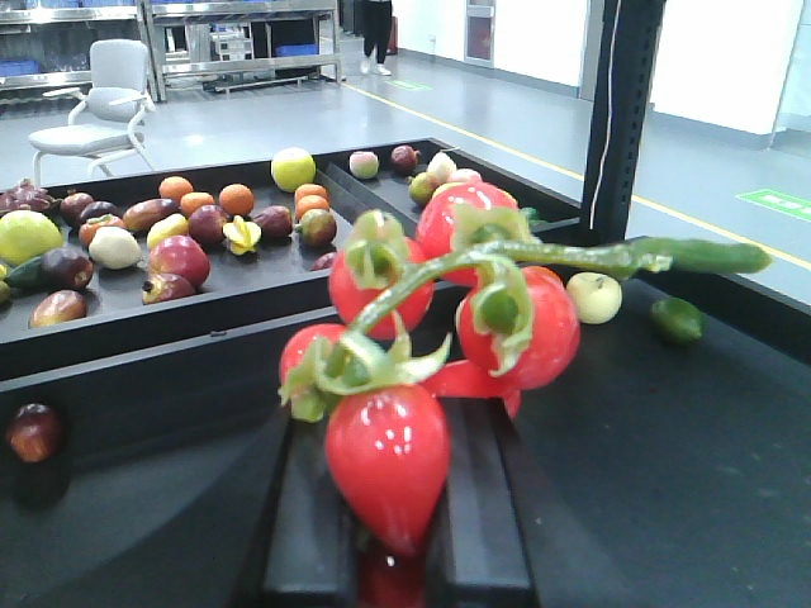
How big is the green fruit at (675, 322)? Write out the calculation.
Physical size ≈ 6.6 cm
Opposite edges: (671, 342), (682, 299)
Size in pixels = √((682 - 671)² + (342 - 299)²) = 44 px
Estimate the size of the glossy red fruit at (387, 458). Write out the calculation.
Physical size ≈ 2.3 cm
Opposite edges: (387, 388), (387, 547)
Size in pixels = 547 - 388 = 159 px
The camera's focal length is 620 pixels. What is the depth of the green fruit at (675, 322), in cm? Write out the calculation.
Depth = focal length · physical size / size in pixels = 620 · 6.6 / 44 = 93.0 cm
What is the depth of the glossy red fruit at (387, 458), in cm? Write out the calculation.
Depth = focal length · physical size / size in pixels = 620 · 2.3 / 159 = 9.0 cm
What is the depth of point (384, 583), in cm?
9.2
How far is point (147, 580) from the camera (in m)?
0.068
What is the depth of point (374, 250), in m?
0.118
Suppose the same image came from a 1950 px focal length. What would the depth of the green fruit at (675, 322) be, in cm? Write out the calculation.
Depth = focal length · physical size / size in pixels = 1950 · 6.6 / 44 = 292.5 cm
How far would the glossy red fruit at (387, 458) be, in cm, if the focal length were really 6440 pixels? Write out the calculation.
Depth = focal length · physical size / size in pixels = 6440 · 2.3 / 159 = 93.2 cm
